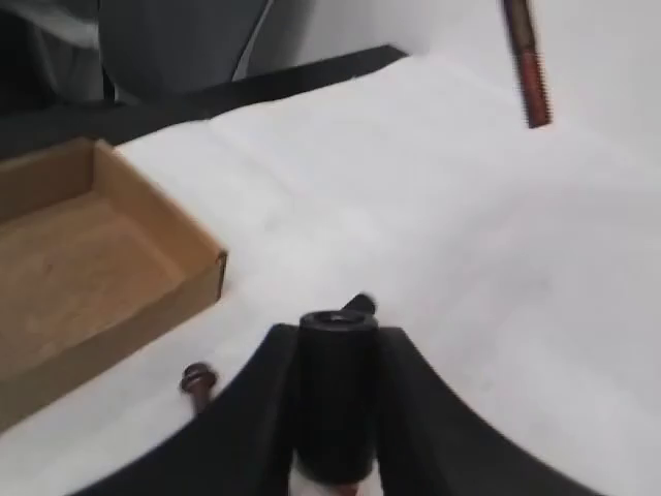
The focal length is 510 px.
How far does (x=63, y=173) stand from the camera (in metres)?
0.377

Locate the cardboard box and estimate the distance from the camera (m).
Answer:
[135, 321], 0.283 m

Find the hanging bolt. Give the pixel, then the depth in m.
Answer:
(527, 72), 0.182 m

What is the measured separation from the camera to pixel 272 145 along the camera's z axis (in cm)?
49.9

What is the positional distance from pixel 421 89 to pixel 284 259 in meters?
0.377

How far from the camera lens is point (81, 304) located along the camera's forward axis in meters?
0.317

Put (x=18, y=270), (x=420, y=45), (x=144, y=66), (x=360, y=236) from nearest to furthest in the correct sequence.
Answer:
1. (x=18, y=270)
2. (x=360, y=236)
3. (x=420, y=45)
4. (x=144, y=66)

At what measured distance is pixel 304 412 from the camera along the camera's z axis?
105 millimetres

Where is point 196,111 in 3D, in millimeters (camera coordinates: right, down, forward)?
(-138, -118, 524)

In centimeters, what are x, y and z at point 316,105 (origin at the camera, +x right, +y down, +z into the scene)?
(-1.7, -13.6, 57.7)

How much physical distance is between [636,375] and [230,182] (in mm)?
339

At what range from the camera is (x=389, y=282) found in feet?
1.248

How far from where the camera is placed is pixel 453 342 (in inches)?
13.62

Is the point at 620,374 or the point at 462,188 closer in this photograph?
the point at 620,374

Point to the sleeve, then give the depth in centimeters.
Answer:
[336,397], 10.3 centimeters

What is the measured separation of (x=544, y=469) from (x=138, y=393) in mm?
260

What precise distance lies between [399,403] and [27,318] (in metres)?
0.289

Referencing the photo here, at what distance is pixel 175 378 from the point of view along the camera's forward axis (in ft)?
0.957

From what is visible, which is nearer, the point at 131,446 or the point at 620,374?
the point at 131,446

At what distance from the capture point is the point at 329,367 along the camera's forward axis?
0.341ft
